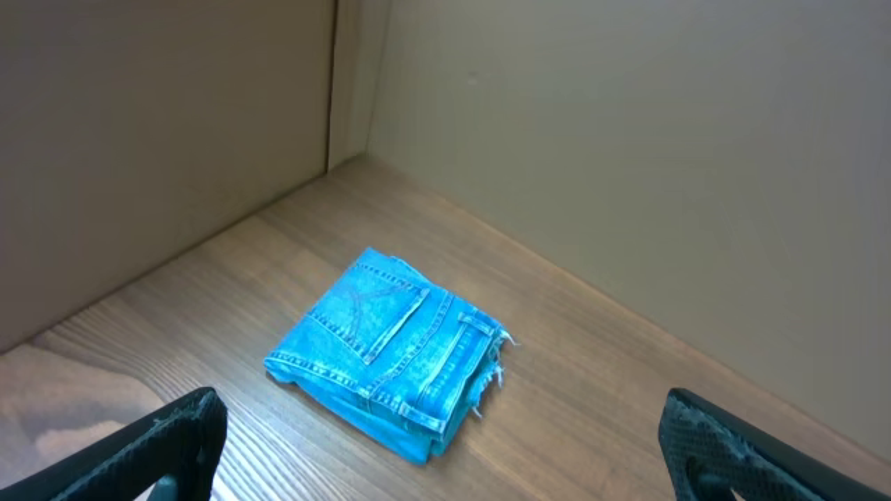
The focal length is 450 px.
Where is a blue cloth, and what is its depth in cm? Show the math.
Location: (387, 352)
Edges: (315, 304), (475, 406)
Size in the image = sqrt((475 - 315)^2 + (406 - 304)^2) = 190 px
True size: about 23.7 cm
Distance from the camera = focal length * true size / size in the image = 450 * 23.7 / 190 = 56.1 cm
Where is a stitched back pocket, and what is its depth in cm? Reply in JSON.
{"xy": [364, 311], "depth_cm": 58.0}
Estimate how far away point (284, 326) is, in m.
0.590
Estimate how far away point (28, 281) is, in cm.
47.5
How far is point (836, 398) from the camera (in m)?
0.655
